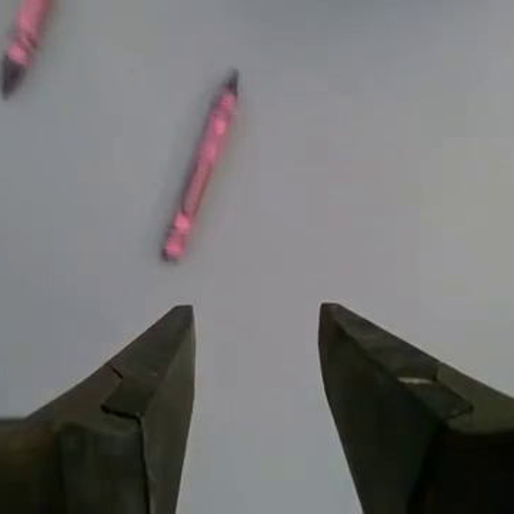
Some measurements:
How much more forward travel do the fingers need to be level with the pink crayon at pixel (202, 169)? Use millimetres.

Around 115 mm to go.

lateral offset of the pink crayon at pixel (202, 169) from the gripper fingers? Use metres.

Just about 0.016 m to the left.

